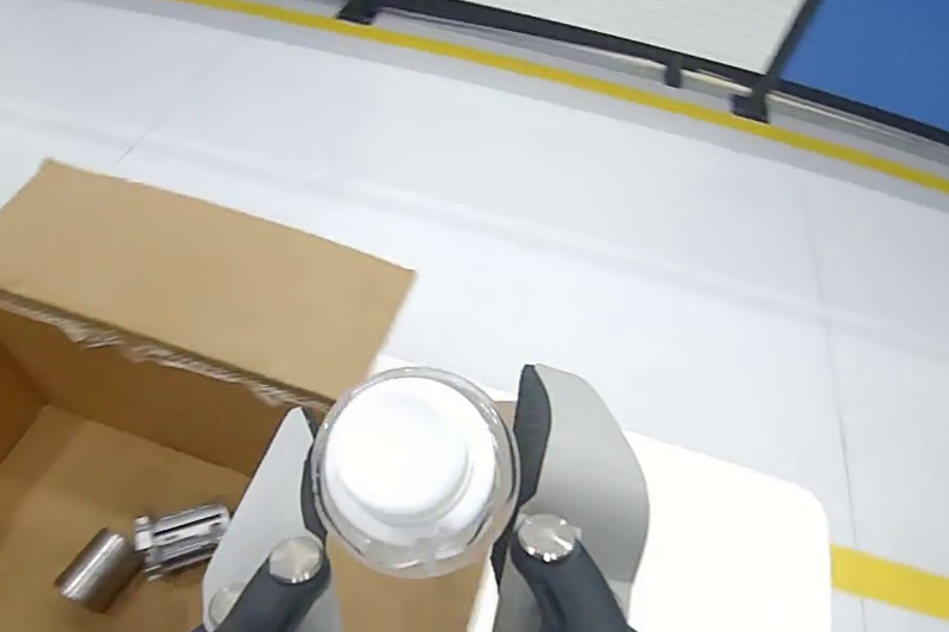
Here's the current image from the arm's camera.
If the photo is trimmed a little at a time from the top, which of the white cap at (410, 473) or the cylinder at (92, 569) gets cut off first? Answer: the white cap
If the arm carries something sideways from the white cap at (410, 473) to the cylinder at (92, 569), which direction does it move across the picture, right or left? Answer: left
In a horizontally mirrored copy of this shot, the cylinder at (92, 569) sits on which side of the white cap at (410, 473), left or right? Answer: right
Would the white cap at (410, 473) need a longer hook than the cylinder at (92, 569) to pull it in to the camera? Answer: no
If a sonar at the camera pinged, whose echo would come back last, the white cap at (410, 473) or the cylinder at (92, 569)? Answer: the cylinder
